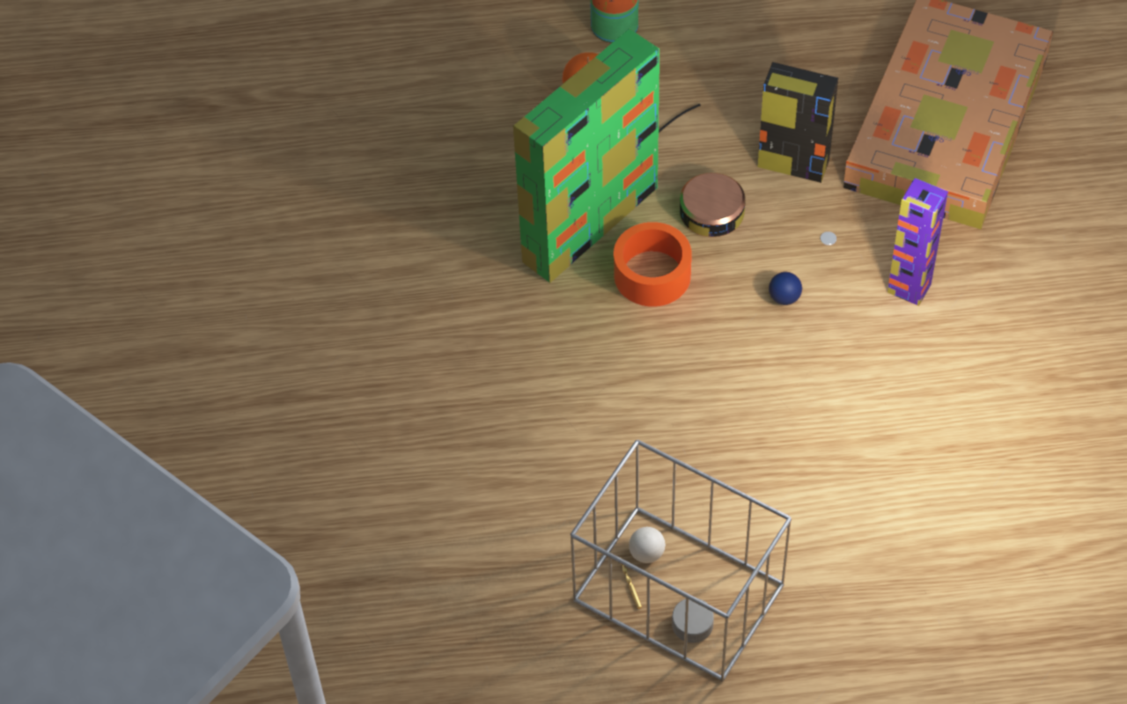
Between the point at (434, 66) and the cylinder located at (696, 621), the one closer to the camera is the cylinder located at (696, 621).
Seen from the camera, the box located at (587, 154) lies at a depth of 2.91 metres.
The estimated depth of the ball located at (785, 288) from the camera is 2.98 metres.
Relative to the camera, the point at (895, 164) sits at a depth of 3.06 metres.
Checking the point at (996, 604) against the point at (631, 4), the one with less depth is the point at (996, 604).
